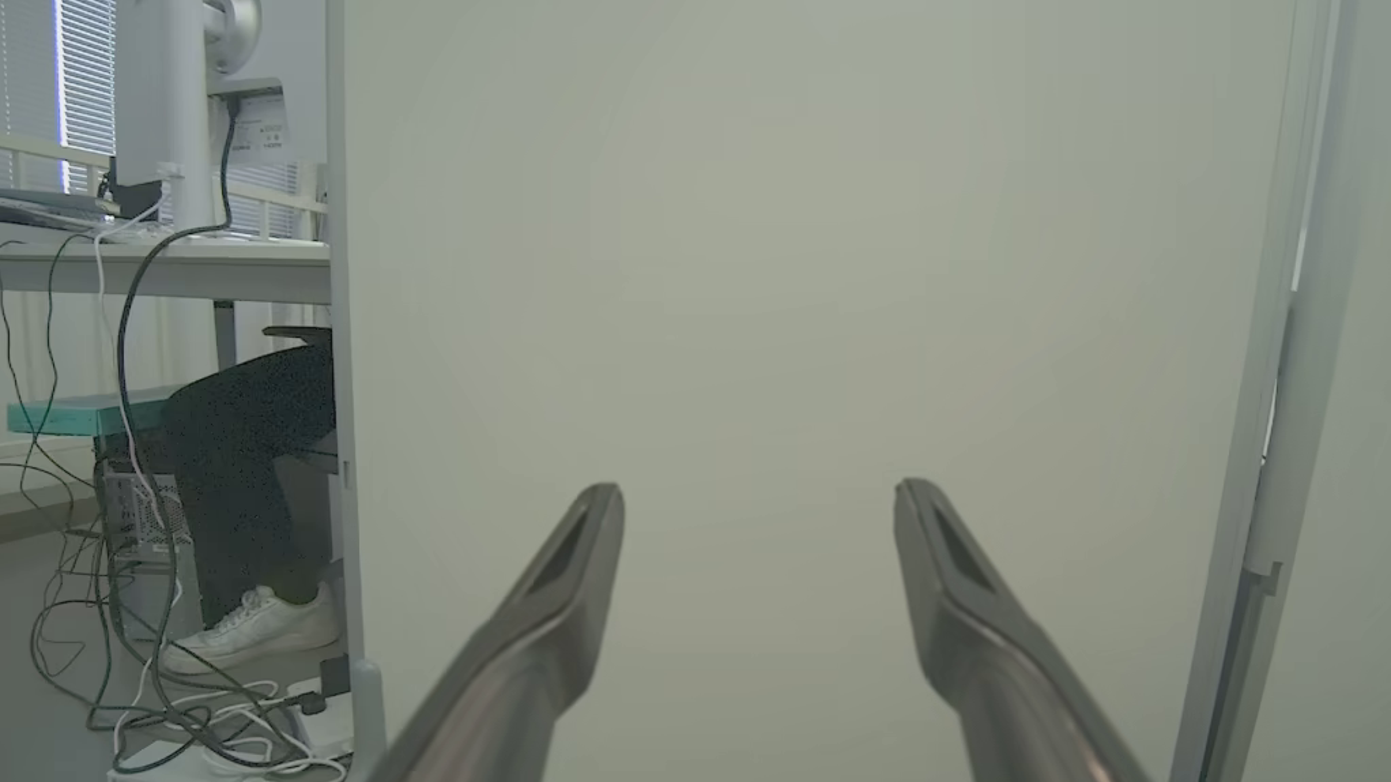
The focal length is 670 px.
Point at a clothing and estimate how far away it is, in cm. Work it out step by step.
Location: (245, 414)
Edges: (241, 363), (292, 603)
Apparent size = sqrt((292 - 241)**2 + (603 - 363)**2) = 245 px
Physical size ~ 50.7 cm
Distance = focal length * physical size / apparent size = 670 * 50.7 / 245 = 138.6 cm
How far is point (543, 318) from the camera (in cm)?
74.8
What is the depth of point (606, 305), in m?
0.730
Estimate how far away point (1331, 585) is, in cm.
62.7
